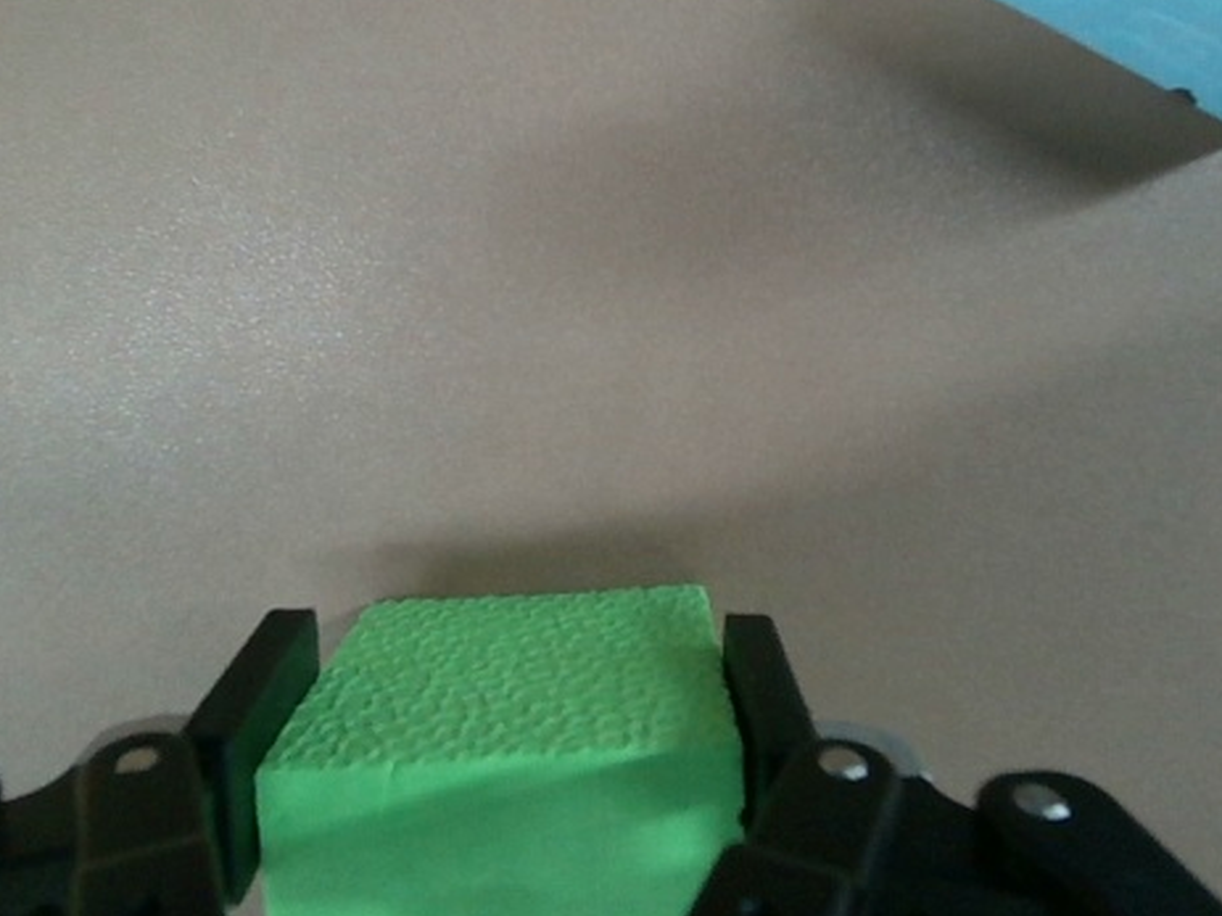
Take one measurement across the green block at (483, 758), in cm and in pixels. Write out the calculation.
Physical size ≈ 5.8 cm
Edges: (267, 758), (740, 758)
Size in the image = 740 − 267 = 473 px
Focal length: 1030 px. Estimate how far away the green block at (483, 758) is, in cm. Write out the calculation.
Distance = focal length × physical size ÷ size in the image = 1030 × 5.8 ÷ 473 = 12.6 cm
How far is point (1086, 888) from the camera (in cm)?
9.2
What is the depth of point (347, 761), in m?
0.12
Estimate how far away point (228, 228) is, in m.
0.18
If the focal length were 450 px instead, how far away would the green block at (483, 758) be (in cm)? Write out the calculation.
Distance = focal length × physical size ÷ size in the image = 450 × 5.8 ÷ 473 = 5.5 cm
